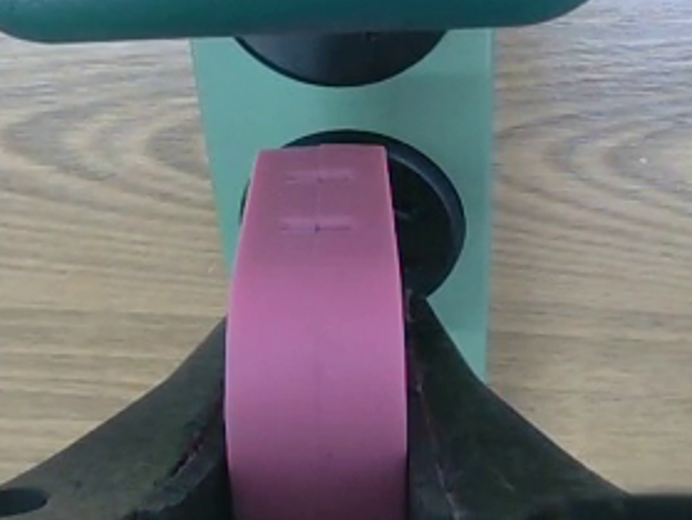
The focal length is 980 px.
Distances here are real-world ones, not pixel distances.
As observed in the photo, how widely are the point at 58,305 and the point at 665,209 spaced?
13.0cm

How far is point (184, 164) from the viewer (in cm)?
19.3

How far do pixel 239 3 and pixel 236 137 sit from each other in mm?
78

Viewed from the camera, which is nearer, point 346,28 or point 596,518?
point 596,518

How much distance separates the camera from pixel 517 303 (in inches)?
8.16

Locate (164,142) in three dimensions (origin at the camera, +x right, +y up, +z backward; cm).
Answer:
(-3.5, 2.3, -19.0)

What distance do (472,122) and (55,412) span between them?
0.14 meters

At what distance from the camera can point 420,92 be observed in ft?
0.48

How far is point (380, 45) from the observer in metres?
0.14

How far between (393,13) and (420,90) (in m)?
0.07

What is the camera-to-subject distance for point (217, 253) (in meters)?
0.21

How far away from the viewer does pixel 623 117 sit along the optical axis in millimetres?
178

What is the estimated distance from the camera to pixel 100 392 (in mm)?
234

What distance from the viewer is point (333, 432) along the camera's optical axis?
0.305 feet

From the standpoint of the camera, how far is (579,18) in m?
0.17

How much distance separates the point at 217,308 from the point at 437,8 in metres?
0.15

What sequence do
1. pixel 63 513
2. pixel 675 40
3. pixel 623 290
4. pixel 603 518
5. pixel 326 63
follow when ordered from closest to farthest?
pixel 603 518
pixel 63 513
pixel 326 63
pixel 675 40
pixel 623 290

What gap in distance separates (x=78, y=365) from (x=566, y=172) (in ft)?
0.39

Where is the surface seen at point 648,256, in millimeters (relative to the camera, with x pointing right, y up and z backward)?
(61, 1, -197)

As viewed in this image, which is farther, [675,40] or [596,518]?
[675,40]

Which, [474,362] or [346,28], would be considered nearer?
[346,28]

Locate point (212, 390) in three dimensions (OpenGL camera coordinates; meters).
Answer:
(-0.014, -0.014, -0.107)

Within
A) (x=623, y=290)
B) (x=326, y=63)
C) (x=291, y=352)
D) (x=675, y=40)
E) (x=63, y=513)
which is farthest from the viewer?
(x=623, y=290)
